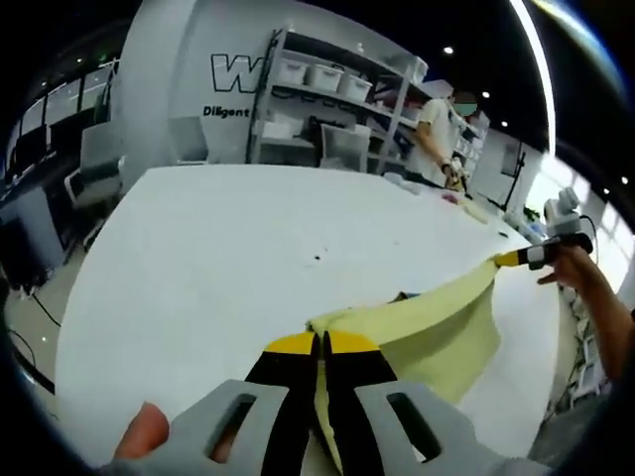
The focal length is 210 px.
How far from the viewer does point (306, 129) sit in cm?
222.0

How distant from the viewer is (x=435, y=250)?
52.1 cm

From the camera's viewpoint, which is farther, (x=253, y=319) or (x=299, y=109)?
(x=299, y=109)

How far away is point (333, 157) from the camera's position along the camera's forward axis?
1.536m

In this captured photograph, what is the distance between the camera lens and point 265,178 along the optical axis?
675 millimetres

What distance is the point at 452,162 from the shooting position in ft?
3.696

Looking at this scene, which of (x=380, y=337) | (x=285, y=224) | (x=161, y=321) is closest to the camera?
(x=380, y=337)

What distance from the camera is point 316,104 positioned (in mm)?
2195

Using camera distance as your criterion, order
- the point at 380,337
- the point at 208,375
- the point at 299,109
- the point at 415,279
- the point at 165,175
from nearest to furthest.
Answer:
the point at 380,337 → the point at 208,375 → the point at 415,279 → the point at 165,175 → the point at 299,109

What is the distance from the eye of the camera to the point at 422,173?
135.5 cm

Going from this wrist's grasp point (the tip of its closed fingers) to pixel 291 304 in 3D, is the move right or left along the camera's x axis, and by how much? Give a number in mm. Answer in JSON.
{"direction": "left", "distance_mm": 41}

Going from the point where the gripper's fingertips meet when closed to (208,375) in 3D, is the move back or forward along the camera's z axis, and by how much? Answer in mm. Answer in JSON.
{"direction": "forward", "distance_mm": 42}

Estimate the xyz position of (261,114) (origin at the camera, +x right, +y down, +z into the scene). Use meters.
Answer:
(-0.509, -1.031, 1.490)

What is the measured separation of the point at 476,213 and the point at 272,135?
1.721m

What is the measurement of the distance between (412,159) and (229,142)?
1.867m

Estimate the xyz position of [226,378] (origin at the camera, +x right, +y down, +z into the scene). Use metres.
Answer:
(-0.102, 0.149, 0.171)

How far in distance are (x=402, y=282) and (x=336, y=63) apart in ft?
8.931

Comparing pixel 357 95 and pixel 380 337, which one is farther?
pixel 357 95

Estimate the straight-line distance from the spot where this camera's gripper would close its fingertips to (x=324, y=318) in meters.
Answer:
0.005

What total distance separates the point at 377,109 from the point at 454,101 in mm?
980

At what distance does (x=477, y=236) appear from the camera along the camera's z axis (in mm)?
739

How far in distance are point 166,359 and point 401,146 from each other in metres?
3.637

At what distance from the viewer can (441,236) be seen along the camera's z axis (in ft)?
2.031

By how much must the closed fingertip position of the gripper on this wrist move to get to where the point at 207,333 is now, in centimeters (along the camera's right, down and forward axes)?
(-13.6, 6.5, 8.4)

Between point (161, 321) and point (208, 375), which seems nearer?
point (208, 375)

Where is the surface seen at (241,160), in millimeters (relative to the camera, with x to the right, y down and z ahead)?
(-931, -899, 2189)

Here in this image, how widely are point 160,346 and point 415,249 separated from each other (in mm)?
549
